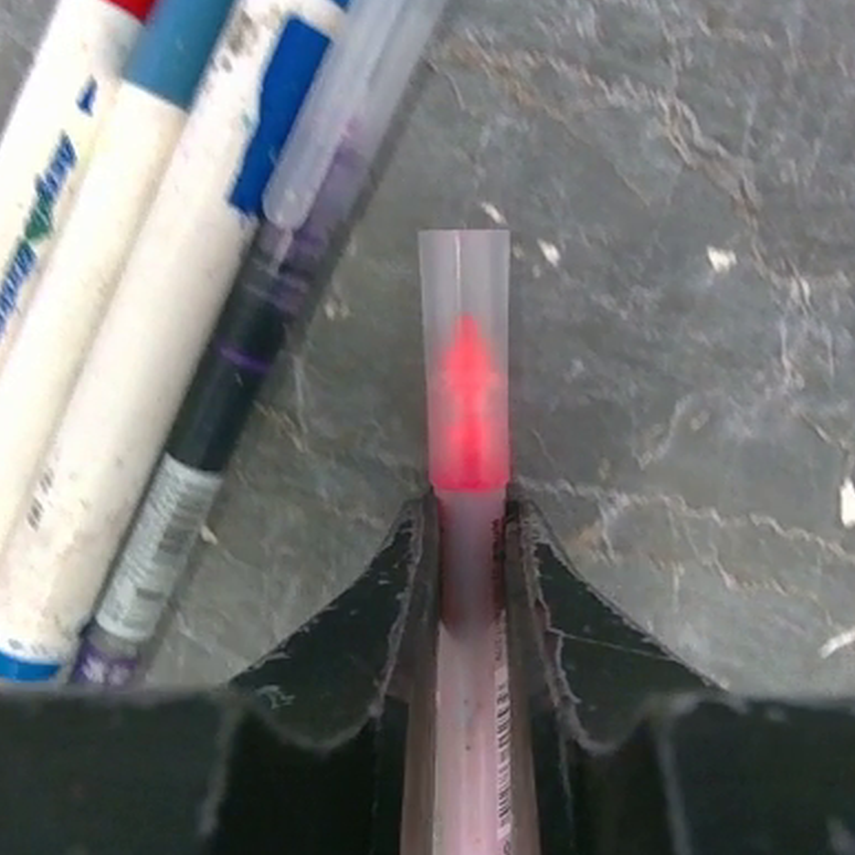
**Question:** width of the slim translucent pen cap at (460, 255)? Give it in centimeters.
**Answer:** 1.2 cm

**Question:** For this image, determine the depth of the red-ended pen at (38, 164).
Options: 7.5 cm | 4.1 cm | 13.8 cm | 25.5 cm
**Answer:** 13.8 cm

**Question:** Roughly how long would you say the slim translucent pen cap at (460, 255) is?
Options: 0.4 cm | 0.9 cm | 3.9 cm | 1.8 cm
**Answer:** 3.9 cm

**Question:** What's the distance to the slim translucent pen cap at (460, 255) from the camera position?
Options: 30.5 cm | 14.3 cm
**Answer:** 14.3 cm

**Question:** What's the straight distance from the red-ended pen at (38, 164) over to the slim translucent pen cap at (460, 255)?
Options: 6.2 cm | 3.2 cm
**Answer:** 6.2 cm

